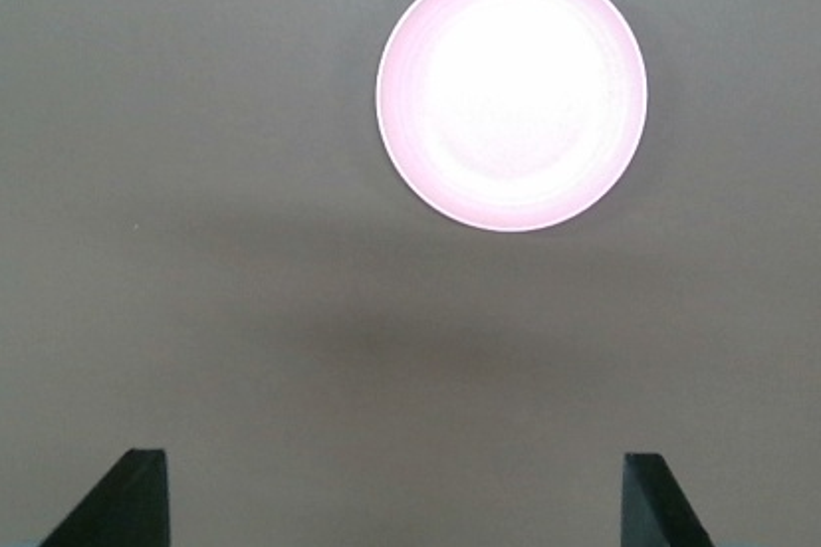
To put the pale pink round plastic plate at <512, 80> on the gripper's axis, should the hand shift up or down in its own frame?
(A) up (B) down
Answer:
A
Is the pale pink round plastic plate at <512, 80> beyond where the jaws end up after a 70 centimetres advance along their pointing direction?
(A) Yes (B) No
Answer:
B
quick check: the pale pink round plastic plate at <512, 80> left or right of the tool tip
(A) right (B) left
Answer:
A
